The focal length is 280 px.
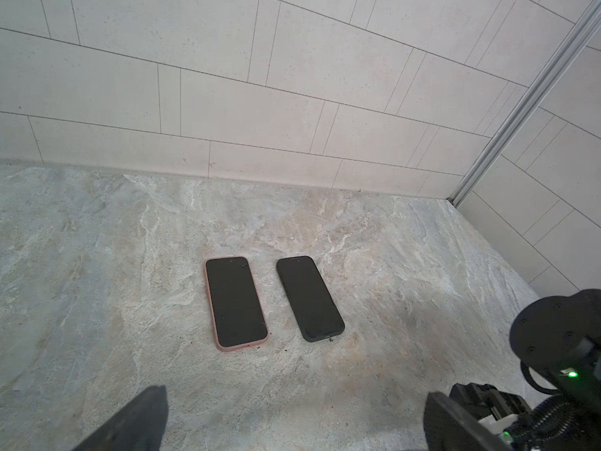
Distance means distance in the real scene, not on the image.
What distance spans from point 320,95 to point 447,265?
18.29 inches

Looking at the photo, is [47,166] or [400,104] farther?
[400,104]

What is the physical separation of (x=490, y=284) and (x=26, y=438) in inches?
31.91

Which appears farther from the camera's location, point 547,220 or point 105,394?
point 547,220

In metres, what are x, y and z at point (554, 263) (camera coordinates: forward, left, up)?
(0.705, -0.640, -0.091)

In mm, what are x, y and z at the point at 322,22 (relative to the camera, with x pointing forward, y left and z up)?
(533, -39, 348)

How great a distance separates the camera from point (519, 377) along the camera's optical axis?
1.566 feet

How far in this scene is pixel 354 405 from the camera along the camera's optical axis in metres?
0.361

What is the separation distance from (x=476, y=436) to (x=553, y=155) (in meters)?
0.909

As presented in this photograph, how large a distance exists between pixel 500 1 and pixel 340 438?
0.804 m

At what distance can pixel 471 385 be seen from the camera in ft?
0.965

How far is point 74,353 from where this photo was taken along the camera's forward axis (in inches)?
12.27

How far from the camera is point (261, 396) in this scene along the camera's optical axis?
1.101 ft

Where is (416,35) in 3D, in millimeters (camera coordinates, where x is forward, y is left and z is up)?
(595, -238, 362)

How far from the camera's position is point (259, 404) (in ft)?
1.079

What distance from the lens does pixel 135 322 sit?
35.7cm

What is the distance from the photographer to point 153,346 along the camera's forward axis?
342 millimetres

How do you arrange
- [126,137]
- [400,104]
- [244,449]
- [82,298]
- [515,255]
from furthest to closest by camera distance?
[515,255], [400,104], [126,137], [82,298], [244,449]

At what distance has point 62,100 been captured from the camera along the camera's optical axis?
1.604ft

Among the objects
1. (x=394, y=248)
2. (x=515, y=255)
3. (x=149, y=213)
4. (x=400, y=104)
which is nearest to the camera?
(x=149, y=213)

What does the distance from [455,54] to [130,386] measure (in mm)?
825

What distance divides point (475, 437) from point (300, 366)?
34.0 cm

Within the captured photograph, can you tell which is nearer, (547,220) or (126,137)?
(126,137)
